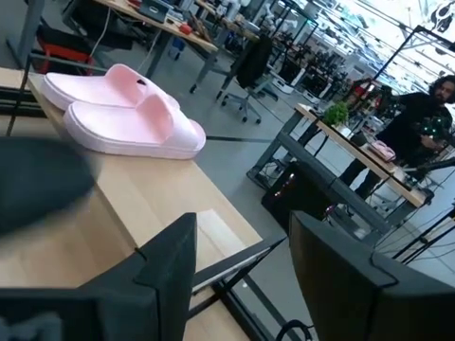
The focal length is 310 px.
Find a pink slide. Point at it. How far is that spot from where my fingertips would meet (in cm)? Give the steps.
Where the fingertips would meet: at (242, 223), depth ≈ 10.9 cm
Pink slide: at (118, 89), depth ≈ 50.4 cm
Ahead = object depth - fingertip depth = 50.4 - 10.9 = 39.5 cm
Right of the fingertips ≈ -16.7 cm
Down from the fingertips ≈ -15.4 cm
Total distance = √(ahead² + right² + down²) = √(39.5² + (-16.7)² + (-15.4)²) = 45.6 cm
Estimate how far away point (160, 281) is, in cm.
6.1
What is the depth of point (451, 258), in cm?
241.5
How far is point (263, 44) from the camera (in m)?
3.990
